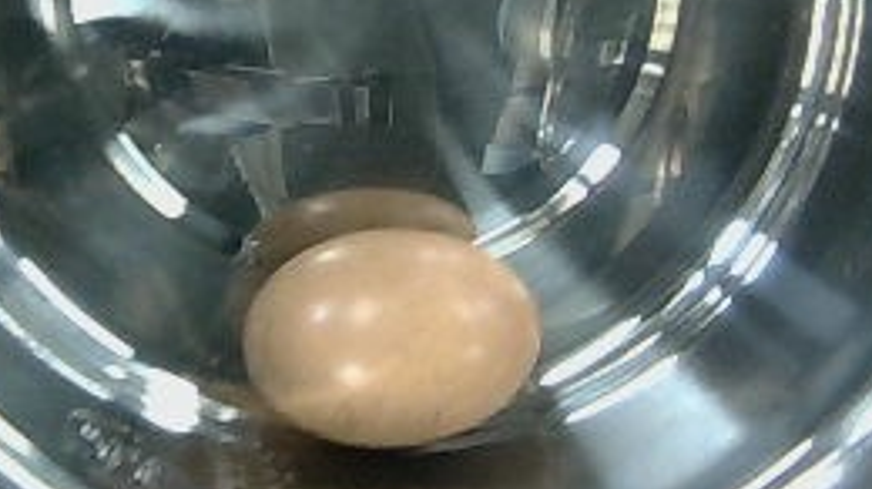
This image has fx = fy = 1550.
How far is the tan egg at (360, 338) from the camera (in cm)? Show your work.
Actual span ≈ 5.8 cm
Edges: (246, 338), (538, 338)
Apparent span = 538 − 246 = 292 px
Distance = focal length × actual span ÷ apparent span = 1550 × 5.8 ÷ 292 = 30.8 cm
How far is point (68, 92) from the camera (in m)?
0.330
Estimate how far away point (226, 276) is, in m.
0.331
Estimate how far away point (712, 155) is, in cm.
33.2
